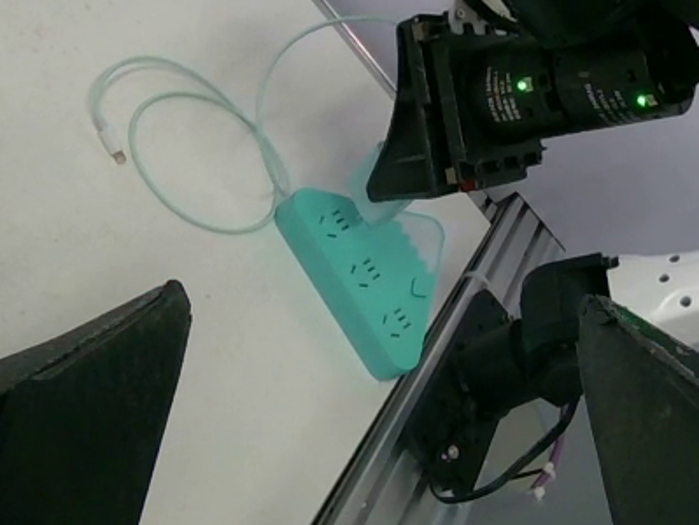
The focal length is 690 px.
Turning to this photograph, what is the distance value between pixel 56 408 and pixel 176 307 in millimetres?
50

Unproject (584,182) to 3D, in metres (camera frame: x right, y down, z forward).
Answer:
(0.262, -0.089, 0.741)

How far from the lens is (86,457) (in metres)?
0.11

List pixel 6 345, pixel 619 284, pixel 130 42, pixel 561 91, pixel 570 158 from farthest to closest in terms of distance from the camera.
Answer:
pixel 570 158 > pixel 130 42 > pixel 619 284 > pixel 6 345 > pixel 561 91

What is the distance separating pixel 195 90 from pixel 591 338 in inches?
17.10

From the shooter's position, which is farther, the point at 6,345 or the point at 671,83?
the point at 6,345

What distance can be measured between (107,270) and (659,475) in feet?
1.17

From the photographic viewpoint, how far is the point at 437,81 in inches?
14.57

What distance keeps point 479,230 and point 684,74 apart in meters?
0.40

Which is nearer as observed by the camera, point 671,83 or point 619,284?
point 671,83

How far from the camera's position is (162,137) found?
0.47 meters

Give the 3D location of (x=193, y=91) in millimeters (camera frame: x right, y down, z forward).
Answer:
(-114, -126, 509)

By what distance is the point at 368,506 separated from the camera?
1.464ft

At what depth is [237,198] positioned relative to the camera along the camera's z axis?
0.49m

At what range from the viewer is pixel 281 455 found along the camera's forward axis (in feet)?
1.39

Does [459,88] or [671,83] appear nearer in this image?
[671,83]

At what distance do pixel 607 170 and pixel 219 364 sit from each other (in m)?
0.49

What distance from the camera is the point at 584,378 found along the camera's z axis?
0.464 ft

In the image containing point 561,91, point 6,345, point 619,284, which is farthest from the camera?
point 619,284

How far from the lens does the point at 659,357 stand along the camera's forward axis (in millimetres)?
101

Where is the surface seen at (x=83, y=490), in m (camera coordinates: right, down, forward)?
(-0.040, 0.035, 0.109)

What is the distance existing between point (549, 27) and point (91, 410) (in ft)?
0.81

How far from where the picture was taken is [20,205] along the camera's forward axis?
38.4 cm
